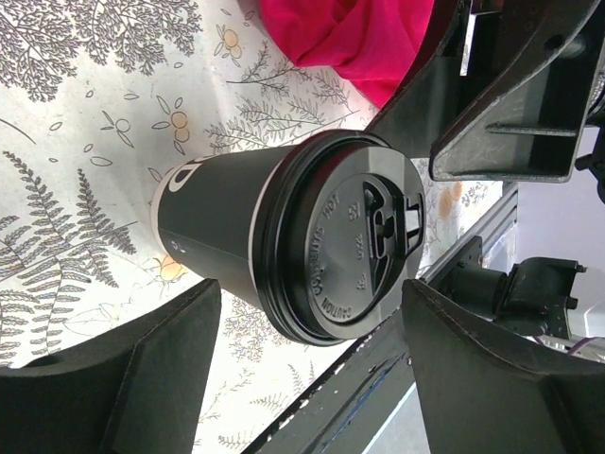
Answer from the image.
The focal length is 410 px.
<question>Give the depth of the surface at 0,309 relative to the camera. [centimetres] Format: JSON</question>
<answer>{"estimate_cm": 17.5}</answer>
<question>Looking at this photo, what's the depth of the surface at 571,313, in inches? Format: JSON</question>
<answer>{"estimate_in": 16.2}</answer>
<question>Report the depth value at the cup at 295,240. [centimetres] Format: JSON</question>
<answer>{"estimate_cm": 12.8}</answer>
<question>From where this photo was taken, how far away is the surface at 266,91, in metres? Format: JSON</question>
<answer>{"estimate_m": 0.267}</answer>
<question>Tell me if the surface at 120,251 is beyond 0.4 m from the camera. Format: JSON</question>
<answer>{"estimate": false}</answer>
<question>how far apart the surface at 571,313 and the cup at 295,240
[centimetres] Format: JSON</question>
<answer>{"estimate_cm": 41.2}</answer>
